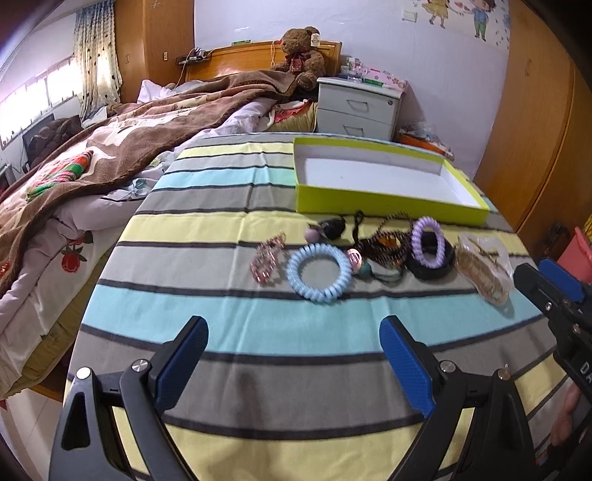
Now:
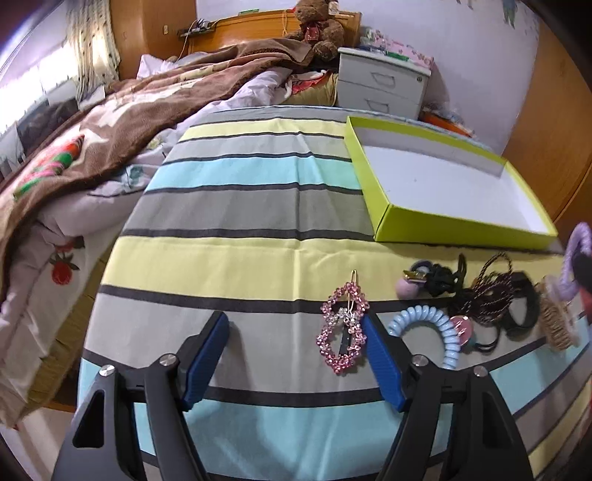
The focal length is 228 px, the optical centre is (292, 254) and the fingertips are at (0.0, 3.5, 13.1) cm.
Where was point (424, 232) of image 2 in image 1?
[335, 205]
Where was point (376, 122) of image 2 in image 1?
[321, 140]
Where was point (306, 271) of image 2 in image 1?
[247, 227]
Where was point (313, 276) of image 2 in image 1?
[250, 229]
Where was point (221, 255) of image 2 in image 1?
[198, 221]
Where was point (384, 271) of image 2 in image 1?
[300, 228]
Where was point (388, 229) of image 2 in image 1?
[303, 203]
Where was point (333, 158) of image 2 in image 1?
[282, 168]
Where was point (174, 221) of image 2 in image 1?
[171, 205]
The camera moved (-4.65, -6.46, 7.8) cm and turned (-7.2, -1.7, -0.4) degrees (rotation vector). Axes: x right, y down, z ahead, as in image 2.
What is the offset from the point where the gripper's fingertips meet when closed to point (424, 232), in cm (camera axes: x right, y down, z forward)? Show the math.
In image 1: (335, 205)
Lens distortion: too large to triangulate
Depth by eye ≈ 14.1 cm
Right of the camera ≈ 9.3 cm
Down from the camera ≈ -1.5 cm
From the fingertips = (right, down, depth) − fingertips = (9.3, -1.5, 14.1) − (0.0, 3.5, 13.1) = (9.3, -5.0, 1.0) cm
Between the fingers? no
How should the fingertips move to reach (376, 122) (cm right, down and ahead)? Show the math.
In image 1: (321, 140)
Lens distortion: too large to triangulate
Depth by eye ≈ 21.2 cm
Right of the camera ≈ 9.3 cm
Down from the camera ≈ -14.8 cm
From the fingertips = (right, down, depth) − fingertips = (9.3, -14.8, 21.2) − (0.0, 3.5, 13.1) = (9.3, -18.3, 8.1) cm
Between the fingers? no
